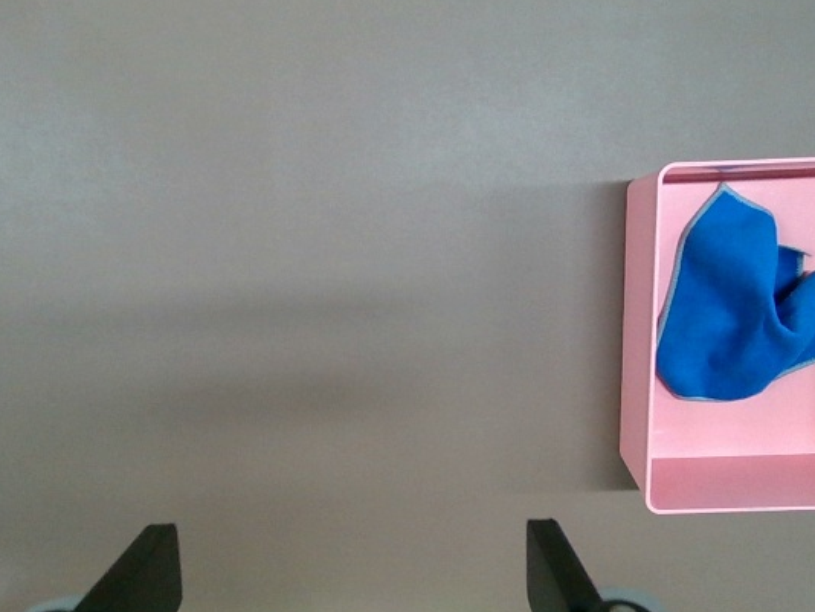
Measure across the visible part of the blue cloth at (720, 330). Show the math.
Physical size ≈ 18.7 cm
Endpoints: (666, 386), (798, 250)
Apparent size = √((798 − 666)² + (386 − 250)²) = 190 px
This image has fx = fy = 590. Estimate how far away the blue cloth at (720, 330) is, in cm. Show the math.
Depth = focal length × physical size ÷ apparent size = 590 × 18.7 ÷ 190 = 58.1 cm
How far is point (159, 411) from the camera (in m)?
0.655
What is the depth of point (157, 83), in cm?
58.9
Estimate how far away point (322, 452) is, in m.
0.658
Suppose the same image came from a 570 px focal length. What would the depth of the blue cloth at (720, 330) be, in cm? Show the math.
Depth = focal length × physical size ÷ apparent size = 570 × 18.7 ÷ 190 = 56.1 cm
